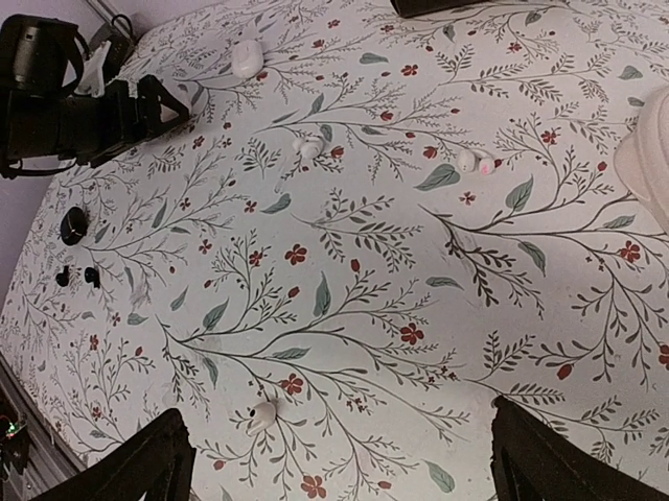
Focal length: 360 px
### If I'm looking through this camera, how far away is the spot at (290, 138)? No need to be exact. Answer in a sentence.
The spot at (290, 138) appears at a camera distance of 12 in.

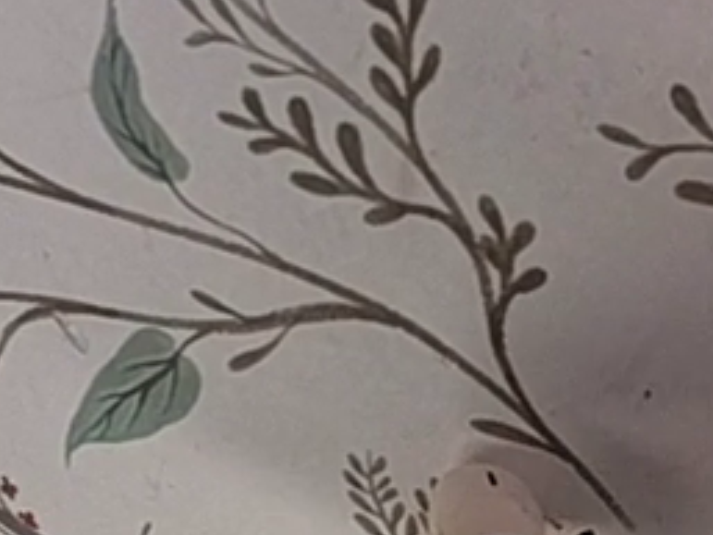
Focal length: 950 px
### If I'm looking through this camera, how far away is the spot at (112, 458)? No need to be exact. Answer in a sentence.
The spot at (112, 458) appears at a camera distance of 6 in.

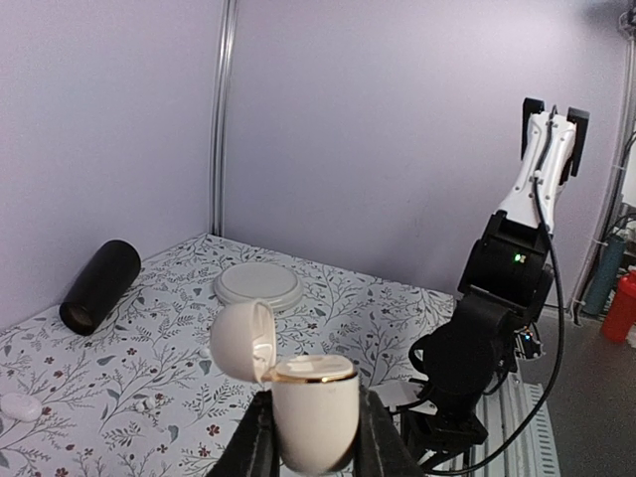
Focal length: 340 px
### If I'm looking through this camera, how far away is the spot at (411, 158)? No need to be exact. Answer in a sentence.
The spot at (411, 158) appears at a camera distance of 29 in.

